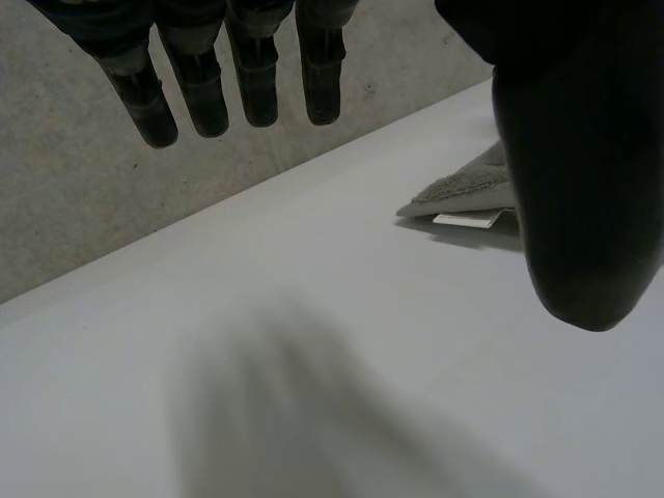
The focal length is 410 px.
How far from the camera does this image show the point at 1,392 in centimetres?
29.8

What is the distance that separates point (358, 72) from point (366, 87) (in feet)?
0.102

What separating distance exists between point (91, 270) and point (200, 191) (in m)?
0.196

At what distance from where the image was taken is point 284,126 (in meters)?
0.685

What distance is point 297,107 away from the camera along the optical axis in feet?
2.254

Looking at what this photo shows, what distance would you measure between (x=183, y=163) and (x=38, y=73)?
8.00 inches

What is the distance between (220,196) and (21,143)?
26.6cm

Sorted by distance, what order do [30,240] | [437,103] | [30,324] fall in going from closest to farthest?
1. [30,324]
2. [30,240]
3. [437,103]

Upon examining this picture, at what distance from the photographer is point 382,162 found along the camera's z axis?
1.892 ft

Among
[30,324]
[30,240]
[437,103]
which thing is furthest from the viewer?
[437,103]

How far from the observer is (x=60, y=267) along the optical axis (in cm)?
57.9

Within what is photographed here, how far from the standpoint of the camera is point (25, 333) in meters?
0.379

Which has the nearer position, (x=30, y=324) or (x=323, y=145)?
(x=30, y=324)

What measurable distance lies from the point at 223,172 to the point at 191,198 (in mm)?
66

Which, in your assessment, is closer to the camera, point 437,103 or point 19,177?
point 19,177

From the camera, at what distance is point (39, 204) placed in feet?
1.805

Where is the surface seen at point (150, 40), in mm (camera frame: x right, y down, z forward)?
(-253, -294, 562)

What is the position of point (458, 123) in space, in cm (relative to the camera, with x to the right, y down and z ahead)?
(19.9, -20.5, 64.7)

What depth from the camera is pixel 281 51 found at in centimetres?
65.1

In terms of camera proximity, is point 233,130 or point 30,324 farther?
point 233,130

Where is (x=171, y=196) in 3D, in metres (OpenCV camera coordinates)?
(-0.249, -0.086, 0.628)

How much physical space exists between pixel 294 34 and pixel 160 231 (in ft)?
1.243

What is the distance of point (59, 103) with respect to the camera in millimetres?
532
